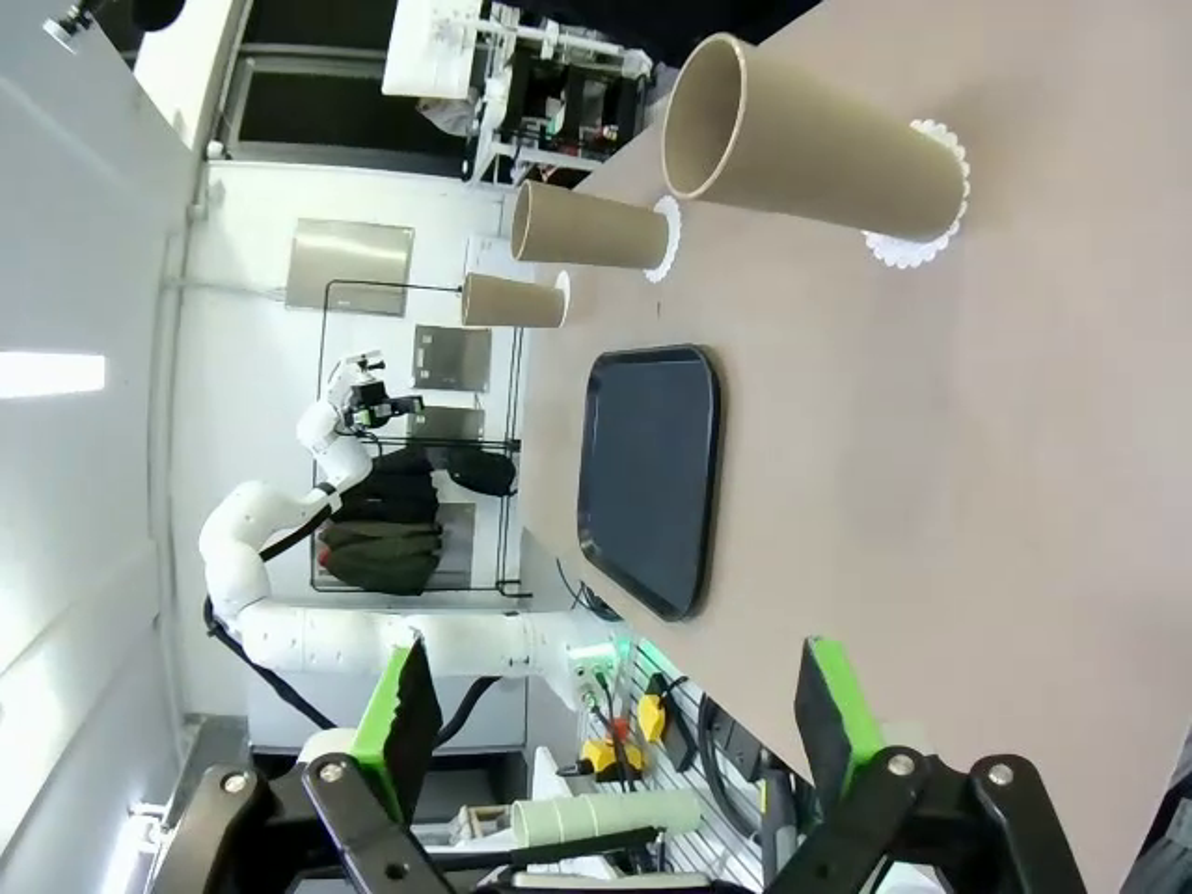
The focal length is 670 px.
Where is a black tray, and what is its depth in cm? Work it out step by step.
Position in the image: (652, 418)
Edges: (638, 598), (657, 349)
Apparent span = √((657 − 638)² + (598 − 349)²) = 250 px
Actual span ≈ 26.5 cm
Distance from the camera = focal length × actual span ÷ apparent span = 670 × 26.5 ÷ 250 = 71.0 cm
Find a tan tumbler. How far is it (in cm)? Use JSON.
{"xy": [764, 138], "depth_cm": 26.5}
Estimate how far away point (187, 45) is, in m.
3.191
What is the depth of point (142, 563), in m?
3.429
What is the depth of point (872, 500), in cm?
40.1
